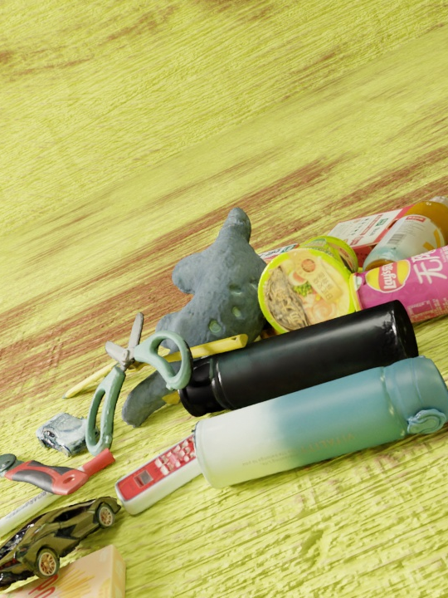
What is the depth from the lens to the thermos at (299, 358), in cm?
77.9
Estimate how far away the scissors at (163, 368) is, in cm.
83.3
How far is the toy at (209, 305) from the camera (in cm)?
93.8
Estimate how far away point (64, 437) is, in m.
0.899
